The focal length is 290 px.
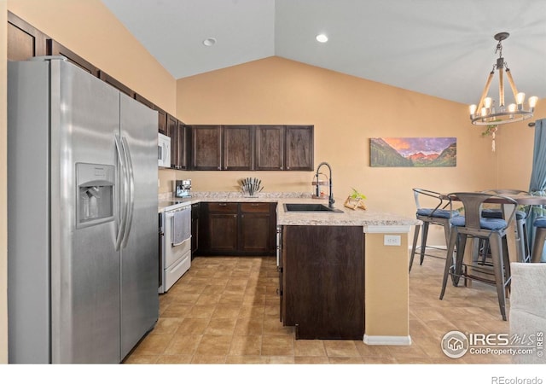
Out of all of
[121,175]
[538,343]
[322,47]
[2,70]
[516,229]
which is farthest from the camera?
[322,47]

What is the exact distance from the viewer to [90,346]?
1.54m

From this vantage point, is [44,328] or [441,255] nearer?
[44,328]

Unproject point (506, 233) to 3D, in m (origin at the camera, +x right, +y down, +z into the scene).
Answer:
(2.37, 0.42, 2.96)

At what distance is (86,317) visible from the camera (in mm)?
1512

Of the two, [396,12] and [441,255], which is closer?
[396,12]

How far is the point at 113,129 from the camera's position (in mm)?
1737

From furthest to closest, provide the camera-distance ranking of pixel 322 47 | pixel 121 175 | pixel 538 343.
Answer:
pixel 322 47, pixel 121 175, pixel 538 343

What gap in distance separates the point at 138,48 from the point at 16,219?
10.5ft

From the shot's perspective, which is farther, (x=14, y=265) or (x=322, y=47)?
(x=322, y=47)

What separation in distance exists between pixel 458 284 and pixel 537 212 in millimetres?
1494

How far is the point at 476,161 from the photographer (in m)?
5.26

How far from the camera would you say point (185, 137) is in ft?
16.5

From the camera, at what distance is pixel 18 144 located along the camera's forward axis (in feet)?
4.61

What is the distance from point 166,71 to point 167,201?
225 cm

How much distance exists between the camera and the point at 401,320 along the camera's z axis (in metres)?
2.12

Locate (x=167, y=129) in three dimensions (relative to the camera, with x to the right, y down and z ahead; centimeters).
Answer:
(-152, -90, 421)

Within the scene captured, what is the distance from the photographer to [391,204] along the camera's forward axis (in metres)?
5.33

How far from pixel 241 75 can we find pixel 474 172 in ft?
15.0

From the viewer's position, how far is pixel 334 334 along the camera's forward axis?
2156mm

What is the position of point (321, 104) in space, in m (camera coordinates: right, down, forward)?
(0.88, -1.59, 5.30)

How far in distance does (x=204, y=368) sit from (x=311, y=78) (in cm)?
537

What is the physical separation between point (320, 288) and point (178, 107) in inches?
173
